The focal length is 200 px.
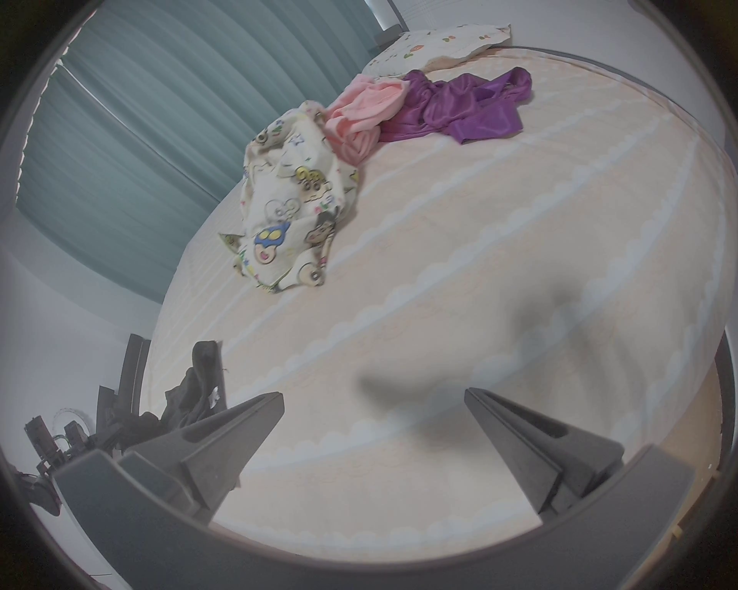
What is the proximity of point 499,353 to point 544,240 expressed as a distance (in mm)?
87

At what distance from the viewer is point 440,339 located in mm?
120

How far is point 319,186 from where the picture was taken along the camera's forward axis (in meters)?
0.20

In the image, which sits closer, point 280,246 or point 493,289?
point 493,289

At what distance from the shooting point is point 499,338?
4.05 inches

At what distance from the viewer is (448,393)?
10.4 centimetres

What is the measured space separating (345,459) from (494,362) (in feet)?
0.38

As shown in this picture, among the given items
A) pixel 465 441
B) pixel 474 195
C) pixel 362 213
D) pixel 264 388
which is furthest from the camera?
pixel 362 213

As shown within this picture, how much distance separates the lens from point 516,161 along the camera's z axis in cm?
14.3

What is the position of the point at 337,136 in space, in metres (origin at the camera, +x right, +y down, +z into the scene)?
(-0.041, -0.208, 0.218)

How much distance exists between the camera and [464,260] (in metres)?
0.13

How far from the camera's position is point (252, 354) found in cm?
20.8

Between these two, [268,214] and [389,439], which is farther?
[268,214]

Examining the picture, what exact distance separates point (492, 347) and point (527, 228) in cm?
9.3

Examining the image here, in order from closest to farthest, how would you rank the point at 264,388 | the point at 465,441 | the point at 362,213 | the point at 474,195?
1. the point at 465,441
2. the point at 474,195
3. the point at 264,388
4. the point at 362,213

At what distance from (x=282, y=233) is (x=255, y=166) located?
0.450 ft

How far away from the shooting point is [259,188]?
19.7 centimetres

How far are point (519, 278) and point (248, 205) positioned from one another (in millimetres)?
326

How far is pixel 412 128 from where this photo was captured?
229 millimetres

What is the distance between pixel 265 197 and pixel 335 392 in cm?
20.9

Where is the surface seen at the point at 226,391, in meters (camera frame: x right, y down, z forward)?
(-0.180, 0.122, 0.205)

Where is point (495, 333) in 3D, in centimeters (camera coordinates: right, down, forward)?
(7.5, 2.2, 10.5)

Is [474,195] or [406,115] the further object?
[406,115]
